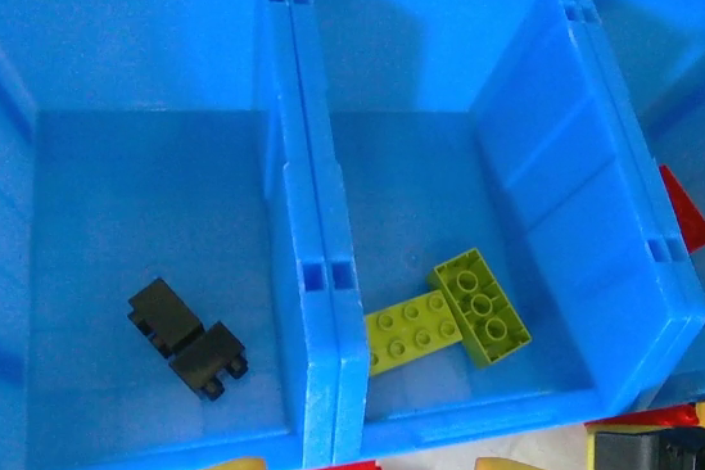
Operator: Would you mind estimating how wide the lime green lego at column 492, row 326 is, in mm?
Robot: Roughly 34 millimetres.
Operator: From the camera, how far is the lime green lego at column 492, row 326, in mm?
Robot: 297 millimetres or so.
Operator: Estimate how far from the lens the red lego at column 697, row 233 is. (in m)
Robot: Close to 0.331 metres.
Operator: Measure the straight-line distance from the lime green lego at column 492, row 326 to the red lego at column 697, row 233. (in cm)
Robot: About 16.1 centimetres.
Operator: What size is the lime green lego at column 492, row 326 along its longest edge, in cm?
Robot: Maybe 6.5 centimetres.
